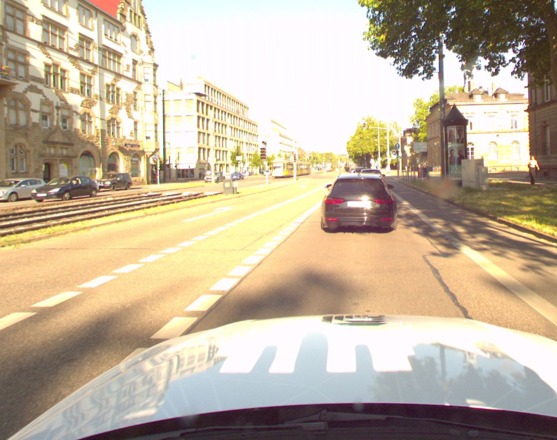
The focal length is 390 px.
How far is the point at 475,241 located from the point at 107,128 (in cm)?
4444

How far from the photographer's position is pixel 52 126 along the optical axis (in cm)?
3717

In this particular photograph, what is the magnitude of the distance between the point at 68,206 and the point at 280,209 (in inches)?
506

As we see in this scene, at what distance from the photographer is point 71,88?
128ft

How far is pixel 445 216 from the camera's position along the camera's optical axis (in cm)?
1150

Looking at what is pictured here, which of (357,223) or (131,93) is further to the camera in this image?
(131,93)

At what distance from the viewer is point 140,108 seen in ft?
165

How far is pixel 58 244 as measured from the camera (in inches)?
364

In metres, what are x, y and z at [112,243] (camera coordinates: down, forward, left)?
(0.41, 8.98, 3.33)

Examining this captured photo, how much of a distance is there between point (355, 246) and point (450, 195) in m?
11.6

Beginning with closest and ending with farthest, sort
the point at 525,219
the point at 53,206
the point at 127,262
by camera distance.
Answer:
the point at 127,262
the point at 525,219
the point at 53,206

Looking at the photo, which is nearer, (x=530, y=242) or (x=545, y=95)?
(x=530, y=242)

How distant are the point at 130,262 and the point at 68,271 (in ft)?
2.80

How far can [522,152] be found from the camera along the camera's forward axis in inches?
2021

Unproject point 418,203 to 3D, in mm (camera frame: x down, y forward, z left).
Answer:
(-678, 16012, -6074)

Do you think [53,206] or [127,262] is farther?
[53,206]

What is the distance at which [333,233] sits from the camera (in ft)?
30.0

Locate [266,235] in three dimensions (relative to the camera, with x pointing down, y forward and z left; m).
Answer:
(0.34, 9.39, 0.21)

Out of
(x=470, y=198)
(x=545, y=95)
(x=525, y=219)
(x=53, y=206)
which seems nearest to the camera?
(x=525, y=219)

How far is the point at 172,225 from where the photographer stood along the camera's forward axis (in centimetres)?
1161

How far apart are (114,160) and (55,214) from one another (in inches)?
1216

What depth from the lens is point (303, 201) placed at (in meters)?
17.9

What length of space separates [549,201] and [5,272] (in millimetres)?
13973
